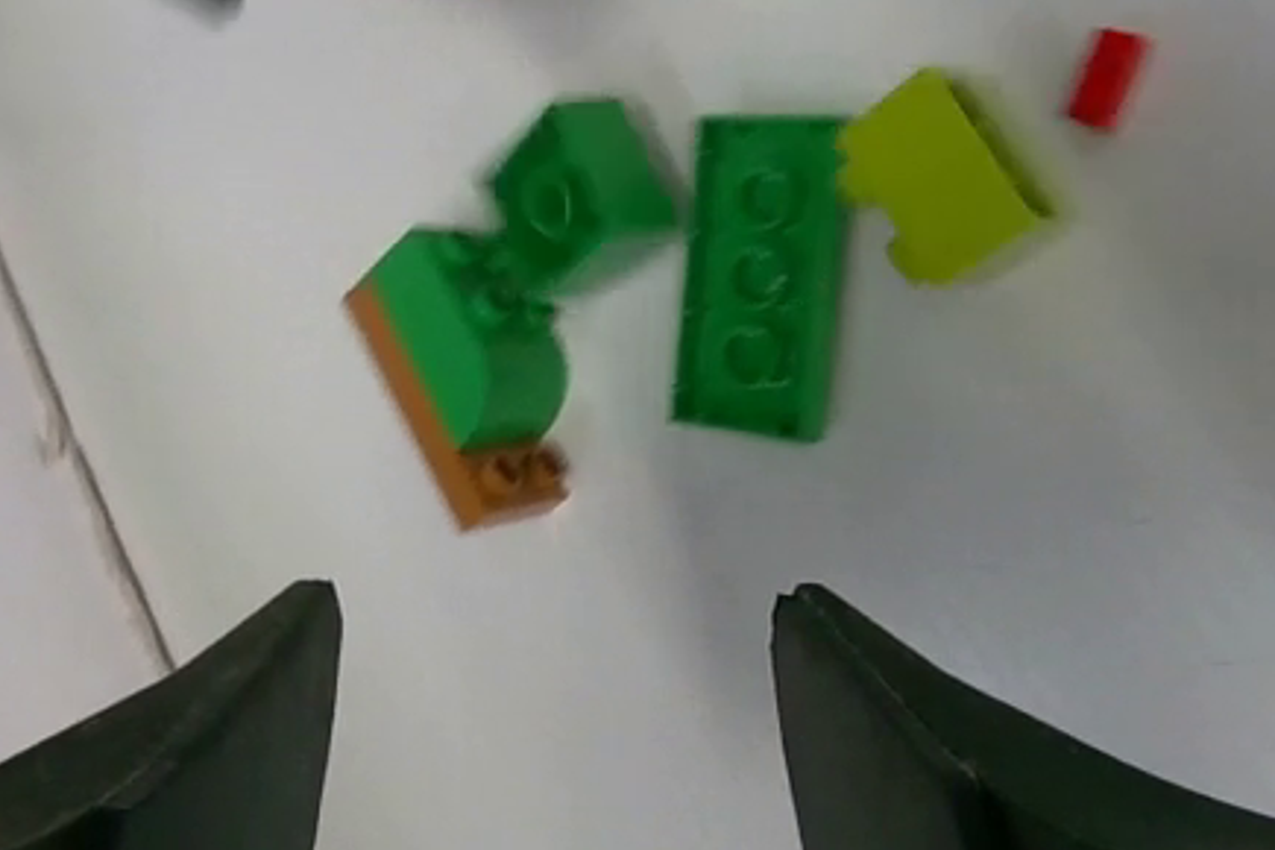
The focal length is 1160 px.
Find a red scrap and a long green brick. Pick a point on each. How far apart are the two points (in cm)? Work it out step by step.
Red scrap: pixel (1118, 51), depth ~ 19.3 cm
Long green brick: pixel (766, 271), depth ~ 23.5 cm
Difference across the image ~ 6.1 cm
Depth difference = 23.5 - 19.3 = 4.2 cm
Straight-line distance = sqrt(difference across the image**2 + depth difference**2) = sqrt(6.1**2 + 4.2**2) = 7.4 cm
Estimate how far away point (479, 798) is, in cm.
29.9
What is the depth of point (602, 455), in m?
0.27
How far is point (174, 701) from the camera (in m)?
0.10
